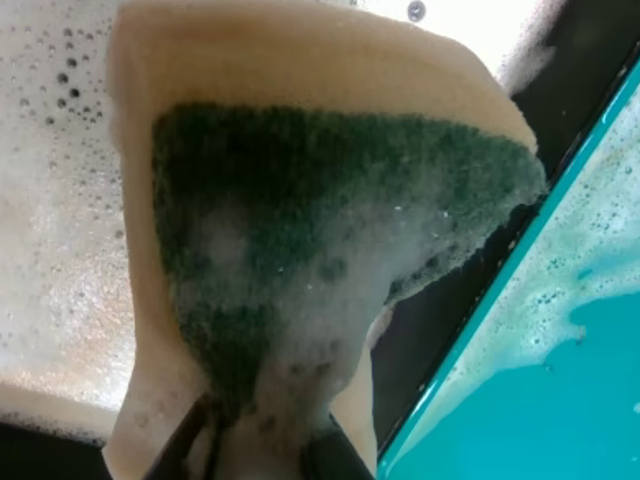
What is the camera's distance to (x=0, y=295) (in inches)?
6.46

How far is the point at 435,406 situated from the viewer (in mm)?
212

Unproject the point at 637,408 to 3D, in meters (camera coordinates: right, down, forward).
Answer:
(0.121, 0.065, 0.221)

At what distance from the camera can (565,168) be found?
6.35 inches

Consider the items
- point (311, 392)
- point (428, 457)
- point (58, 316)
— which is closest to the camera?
point (311, 392)

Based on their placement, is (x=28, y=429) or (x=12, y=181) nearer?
(x=12, y=181)

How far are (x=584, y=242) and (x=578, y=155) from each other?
3.8 cm

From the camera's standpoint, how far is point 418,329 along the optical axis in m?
0.18

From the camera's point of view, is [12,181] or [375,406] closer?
[12,181]

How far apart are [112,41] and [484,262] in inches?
4.96

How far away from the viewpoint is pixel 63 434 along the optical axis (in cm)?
19.2

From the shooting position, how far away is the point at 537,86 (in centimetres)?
15.2

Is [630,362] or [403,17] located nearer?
[403,17]

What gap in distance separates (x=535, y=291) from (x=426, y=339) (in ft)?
0.14

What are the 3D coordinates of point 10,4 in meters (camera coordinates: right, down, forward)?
(-0.080, -0.061, 0.127)

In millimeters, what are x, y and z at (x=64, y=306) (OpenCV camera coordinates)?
(-84, 22, 169)

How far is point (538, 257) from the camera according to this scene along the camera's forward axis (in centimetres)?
18.6

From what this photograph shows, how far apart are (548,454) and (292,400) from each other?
190mm

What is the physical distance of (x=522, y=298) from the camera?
19.3cm

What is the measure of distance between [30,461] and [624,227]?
0.720 ft

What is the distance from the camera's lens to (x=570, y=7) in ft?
0.47

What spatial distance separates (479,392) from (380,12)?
0.14 metres

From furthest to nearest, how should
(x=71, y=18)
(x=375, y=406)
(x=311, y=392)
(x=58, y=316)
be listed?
(x=375, y=406) → (x=58, y=316) → (x=71, y=18) → (x=311, y=392)
